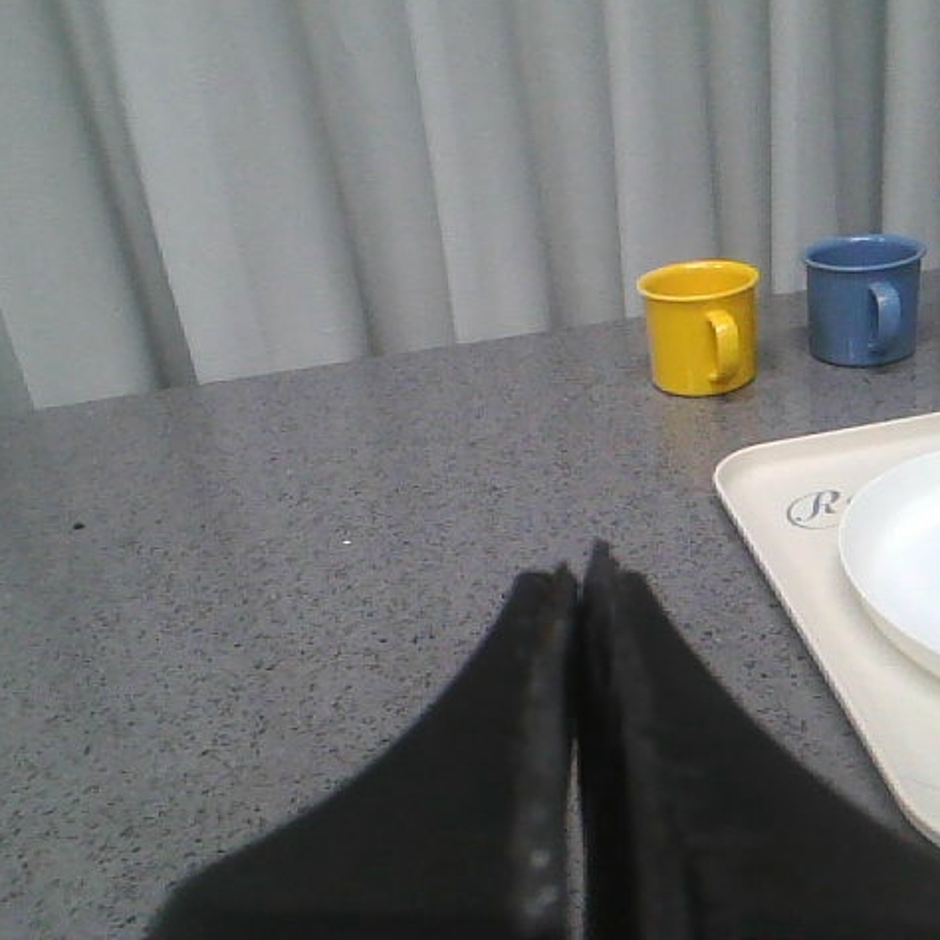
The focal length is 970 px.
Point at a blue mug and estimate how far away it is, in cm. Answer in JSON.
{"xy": [863, 276], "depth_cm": 60.6}
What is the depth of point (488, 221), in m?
0.74
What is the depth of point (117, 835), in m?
0.34
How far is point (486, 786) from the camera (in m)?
0.07
